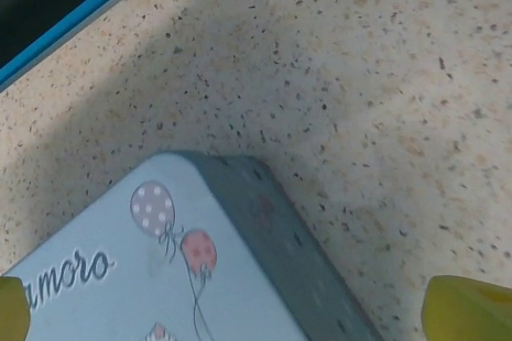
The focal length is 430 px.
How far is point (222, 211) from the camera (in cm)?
12.5
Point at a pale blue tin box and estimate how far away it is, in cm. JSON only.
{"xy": [189, 286], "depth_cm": 12.7}
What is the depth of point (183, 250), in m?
0.128
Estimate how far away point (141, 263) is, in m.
0.134
